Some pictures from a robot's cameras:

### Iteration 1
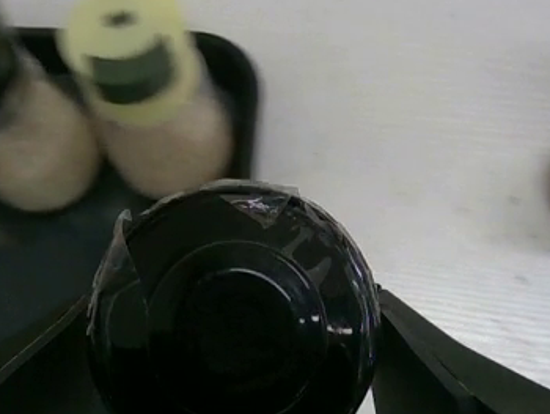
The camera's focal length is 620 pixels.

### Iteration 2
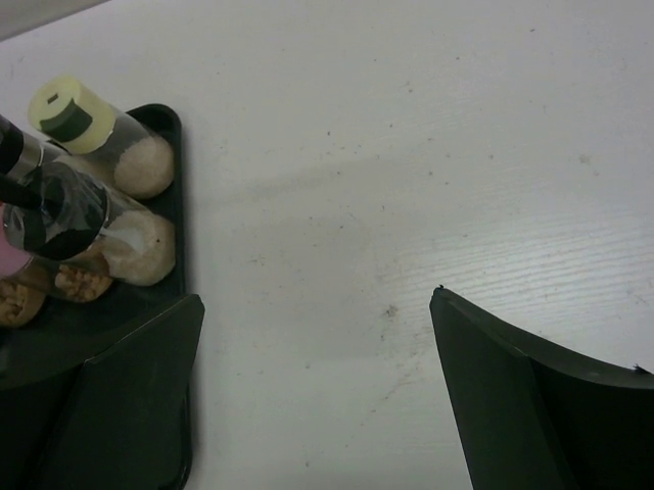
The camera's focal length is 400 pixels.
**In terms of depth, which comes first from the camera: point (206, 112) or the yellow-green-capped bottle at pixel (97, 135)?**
The yellow-green-capped bottle at pixel (97, 135)

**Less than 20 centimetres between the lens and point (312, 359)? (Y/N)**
N

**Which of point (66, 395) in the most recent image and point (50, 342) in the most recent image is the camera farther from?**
Point (50, 342) in the most recent image

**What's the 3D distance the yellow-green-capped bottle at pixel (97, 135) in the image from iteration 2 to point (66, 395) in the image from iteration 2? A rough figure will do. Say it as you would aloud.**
Twenty-eight centimetres

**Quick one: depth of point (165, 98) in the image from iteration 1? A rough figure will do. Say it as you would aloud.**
Twenty-four centimetres

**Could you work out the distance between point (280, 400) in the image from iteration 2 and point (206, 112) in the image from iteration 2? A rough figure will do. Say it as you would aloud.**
Twenty-seven centimetres

